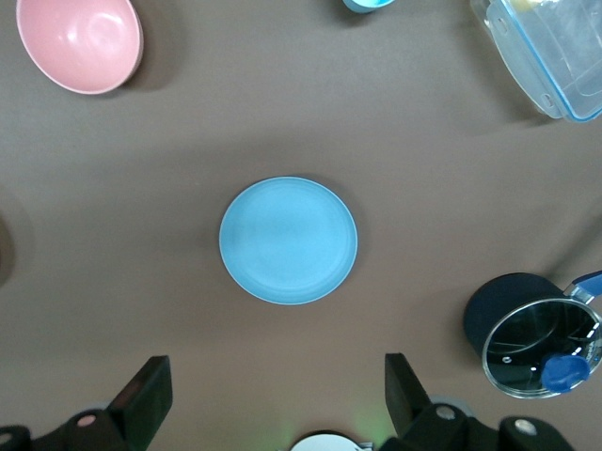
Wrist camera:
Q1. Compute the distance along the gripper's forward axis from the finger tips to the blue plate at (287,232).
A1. roughly 38.5 cm

